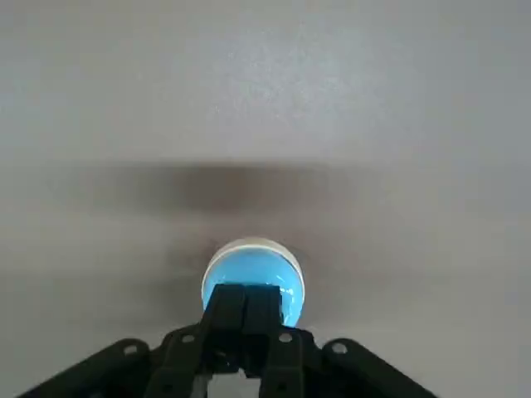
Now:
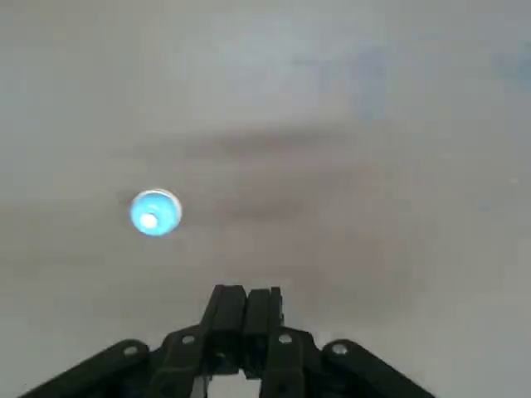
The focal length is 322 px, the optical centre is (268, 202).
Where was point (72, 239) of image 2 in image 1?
[51, 333]
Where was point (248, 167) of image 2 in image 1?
[468, 216]
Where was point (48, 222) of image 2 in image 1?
[2, 293]
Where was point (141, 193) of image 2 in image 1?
[228, 250]
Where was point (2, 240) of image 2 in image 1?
out of view
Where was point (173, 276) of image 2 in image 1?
out of view
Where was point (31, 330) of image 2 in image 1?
out of view
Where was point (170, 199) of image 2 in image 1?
[296, 270]
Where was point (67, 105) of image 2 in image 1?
[98, 34]
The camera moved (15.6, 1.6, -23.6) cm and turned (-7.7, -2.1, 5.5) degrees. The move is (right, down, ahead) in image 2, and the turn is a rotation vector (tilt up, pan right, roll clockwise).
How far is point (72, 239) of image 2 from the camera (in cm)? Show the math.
Same point in image 1: (51, 333)
Lens distortion: small
Corrected for the turn = (51, 333) rotated by (7.7, 2.1, -5.5) degrees = (88, 301)
Disparity in y = 301 − 239 = 62 px
Pixels from centre = 301 − 202 = 99 px
Depth = (focal length × move down − pixels from centre × move ahead) / disparity = (322 × 1.6 − 99 × (-23.6)) / 62 = (515.2 − (-2336.4)) / 62 = 2851.6 / 62 = 46.0 cm
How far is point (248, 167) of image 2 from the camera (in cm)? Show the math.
Same point in image 1: (468, 216)
Lens distortion: small
Corrected for the turn = (468, 216) rotated by (7.7, 2.1, -5.5) degrees = (485, 152)
Disparity in x = 485 − 248 = 237 px
Pixels from centre = 485 − 268 = 217 px
Depth = (focal length × move right − pixels from centre × move ahead) / disparity = (322 × 15.6 − 217 × (-23.6)) / 237 = (5023.2 − (-5121.2)) / 237 = 10144.4 / 237 = 42.8 cm
